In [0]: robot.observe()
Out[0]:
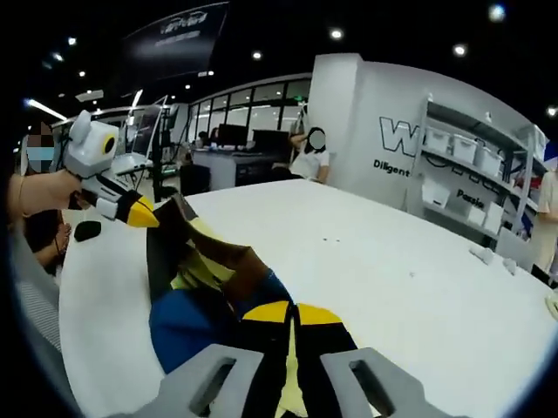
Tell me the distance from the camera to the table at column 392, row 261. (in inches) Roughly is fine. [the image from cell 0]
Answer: It's about 15 inches away.
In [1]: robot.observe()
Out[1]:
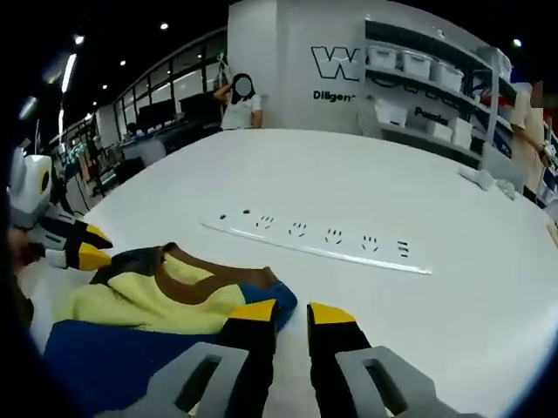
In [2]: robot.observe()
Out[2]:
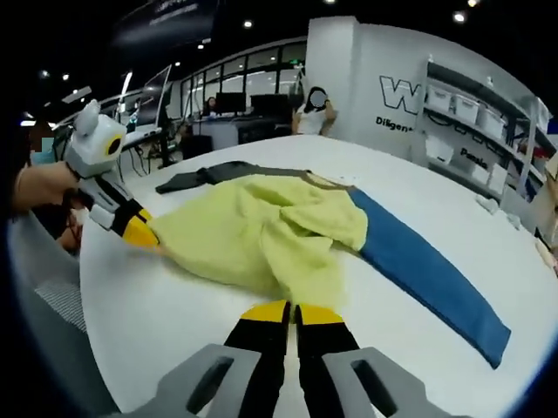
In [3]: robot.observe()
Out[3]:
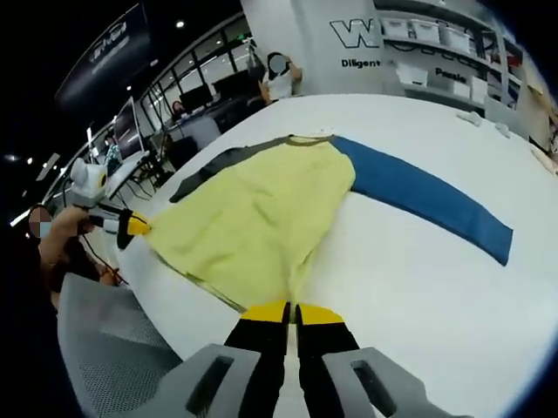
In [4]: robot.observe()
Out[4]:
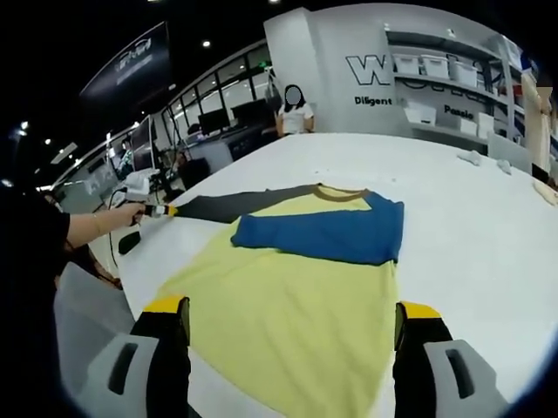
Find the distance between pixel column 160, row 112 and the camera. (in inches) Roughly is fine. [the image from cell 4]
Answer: Approximately 168 inches.
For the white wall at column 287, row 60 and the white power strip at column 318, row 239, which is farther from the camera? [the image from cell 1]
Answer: The white wall, it's more distant.
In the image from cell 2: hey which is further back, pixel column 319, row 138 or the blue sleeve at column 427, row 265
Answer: Pixel column 319, row 138 is more distant.
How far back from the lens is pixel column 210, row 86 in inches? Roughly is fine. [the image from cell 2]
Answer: About 155 inches from the camera.
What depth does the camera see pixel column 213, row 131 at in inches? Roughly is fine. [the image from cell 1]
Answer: Close to 66 inches.
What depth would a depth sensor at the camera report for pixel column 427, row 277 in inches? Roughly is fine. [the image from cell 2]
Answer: Looks like 7 inches.
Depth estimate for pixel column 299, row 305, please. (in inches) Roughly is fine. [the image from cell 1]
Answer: Estimated at 5 inches.
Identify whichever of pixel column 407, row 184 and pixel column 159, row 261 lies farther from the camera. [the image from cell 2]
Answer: Pixel column 407, row 184.
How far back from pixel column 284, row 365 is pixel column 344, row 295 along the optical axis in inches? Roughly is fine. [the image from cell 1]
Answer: Approximately 2 inches.
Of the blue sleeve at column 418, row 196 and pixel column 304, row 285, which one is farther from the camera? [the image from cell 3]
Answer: That would be the blue sleeve at column 418, row 196.
